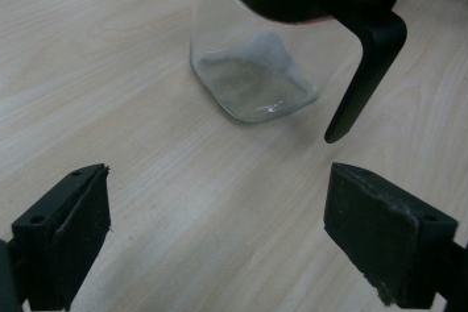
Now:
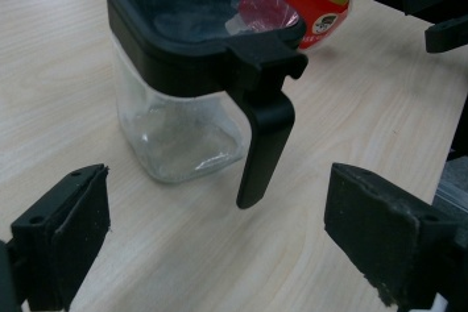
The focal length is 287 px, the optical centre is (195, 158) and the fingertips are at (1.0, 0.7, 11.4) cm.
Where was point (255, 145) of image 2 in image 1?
[365, 67]
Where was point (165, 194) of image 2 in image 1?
[245, 133]
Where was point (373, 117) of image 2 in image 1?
[441, 64]
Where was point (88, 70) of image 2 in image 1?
[150, 21]
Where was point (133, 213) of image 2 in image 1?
[217, 151]
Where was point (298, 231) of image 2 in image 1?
[377, 168]
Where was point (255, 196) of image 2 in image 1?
[342, 130]
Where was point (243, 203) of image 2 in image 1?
[332, 136]
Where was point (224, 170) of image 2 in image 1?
[298, 112]
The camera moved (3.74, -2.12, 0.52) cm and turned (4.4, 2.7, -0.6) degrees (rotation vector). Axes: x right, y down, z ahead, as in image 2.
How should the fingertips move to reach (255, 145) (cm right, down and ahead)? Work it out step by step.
Match in image 1: (365, 67)
Lens distortion: small
Corrected for the turn = (365, 67) rotated by (-4.4, -2.7, 0.6) degrees = (345, 94)
Disparity in x = 345 - 255 = 90 px
Pixels from centre = 345 - 195 = 150 px
Depth = (focal length * move right - pixels from centre * move ahead) / disparity = (287 * 3.74 - 150 * 0.52) / 90 = (1073.38 - 78) / 90 = 995.38 / 90 = 11.1 cm
Right of the camera = (x - centre x) * depth / focal length = (255 - 195) * 11.1 / 287 = 2.3 cm
Down from the camera = (y - centre y) * depth / focal length = (145 - 158) * 11.1 / 287 = -0.5 cm
Offset = (right, down, depth) - fingertips = (2.3, -0.5, 11.1) - (1.0, 0.7, 11.4) = (1.3, -1.2, -0.3) cm
If I closed now, would that point be between the fingertips? maybe
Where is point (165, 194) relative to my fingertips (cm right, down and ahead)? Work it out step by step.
Match in image 1: (245, 133)
Lens distortion: small
Corrected for the turn = (245, 133) rotated by (-4.4, -2.7, 0.6) degrees = (231, 156)
Disparity in x = 231 - 165 = 66 px
Pixels from centre = 231 - 195 = 36 px
Depth = (focal length * move right - pixels from centre * move ahead) / disparity = (287 * 3.74 - 36 * 0.52) / 66 = (1073.38 - 18.72) / 66 = 1054.66 / 66 = 16.0 cm
Right of the camera = (x - centre x) * depth / focal length = (165 - 195) * 16.0 / 287 = -1.7 cm
Down from the camera = (y - centre y) * depth / focal length = (194 - 158) * 16.0 / 287 = 2.0 cm
Offset = (right, down, depth) - fingertips = (-1.7, 2.0, 16.0) - (1.0, 0.7, 11.4) = (-2.7, 1.3, 4.6) cm
If I closed now, would that point be between the fingertips? no
